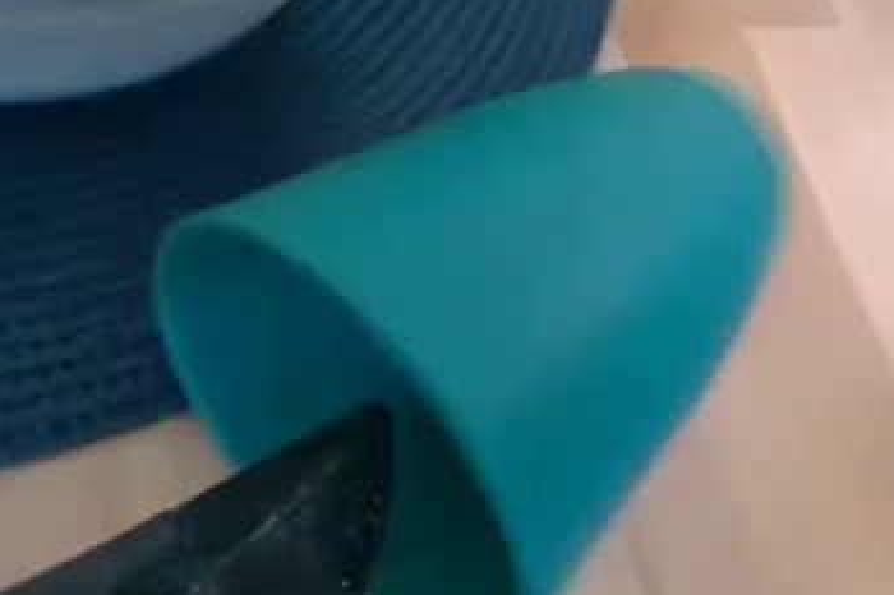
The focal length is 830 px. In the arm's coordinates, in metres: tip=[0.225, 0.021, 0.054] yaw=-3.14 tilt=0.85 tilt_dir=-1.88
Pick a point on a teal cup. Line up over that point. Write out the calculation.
Teal cup: at (491, 333)
Where the gripper would land: (608, 463)
Offset right in the picture ~ -0.022 m
Offset up in the picture ~ 0.013 m
Picture right, in the arm's axes = (cos(yaw), sin(yaw)) = (cos(-3.14), sin(-3.14)) = (-1.000, -0.002)
Picture up, in the arm's axes = (-sin(yaw), cos(yaw)) = (0.002, -1.000)
Move = offset right * picture right + offset up * picture up = -0.022 * (-1.000, -0.002) + 0.013 * (0.002, -1.000) = (0.022, -0.013) m
New position = tip + move = (0.225, 0.021) + (0.022, -0.013) = (0.247, 0.008) m
Distance to move = sqrt(0.022**2 + (-0.013)**2) = 0.026 m
Lined up before the move (within 0.02 m)? 0.026 >= 0.02, so no
